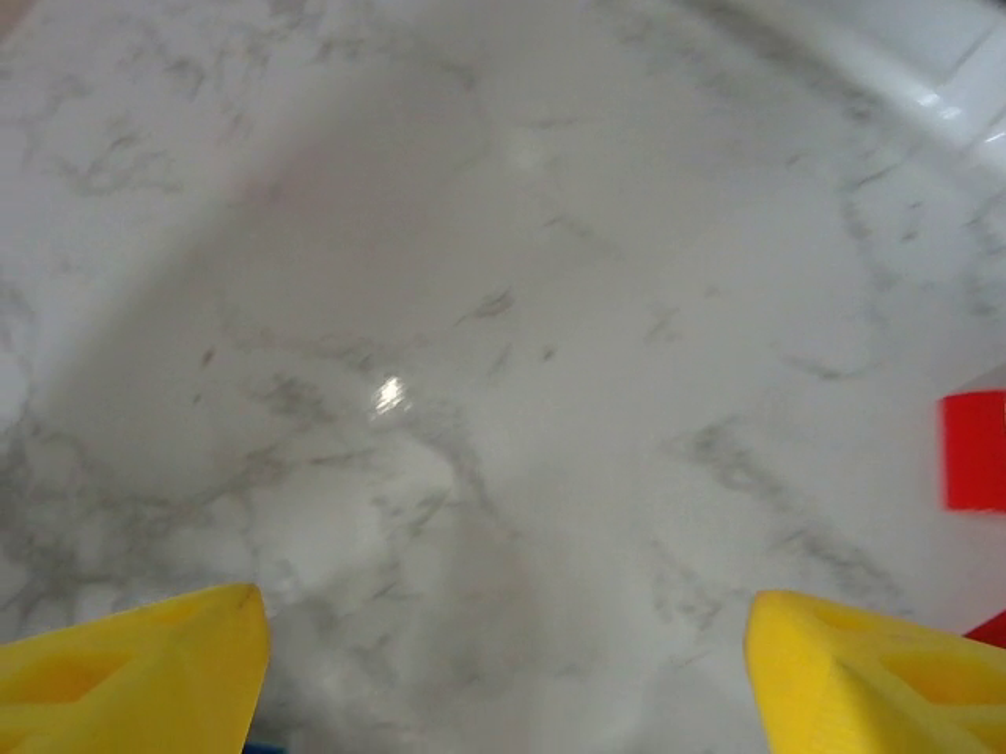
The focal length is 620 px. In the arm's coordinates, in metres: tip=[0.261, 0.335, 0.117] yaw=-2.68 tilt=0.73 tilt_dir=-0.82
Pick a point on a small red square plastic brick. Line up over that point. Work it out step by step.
Small red square plastic brick: at (972, 417)
Where the gripper would land: (591, 584)
Gap right in the image ≈ 0.105 m
Gap up in the image ≈ 0.045 m
Image right, in the arm's axes = (cos(yaw), sin(yaw)) = (cos(-2.68), sin(-2.68)) = (-0.895, -0.445)
Image up, in the arm's axes = (-sin(yaw), cos(yaw)) = (0.445, -0.895)
Move = gap right * image right + gap up * image up = 0.105 * (-0.895, -0.445) + 0.045 * (0.445, -0.895) = (-0.074, -0.087) m
Goal = tip + move = (0.261, 0.335) + (-0.074, -0.087) = (0.187, 0.248) m
Distance to move = sqrt((-0.074)^2 + (-0.087)^2) = 0.114 m
Already lined up (within 0.02 m)? 0.114 >= 0.02, so no
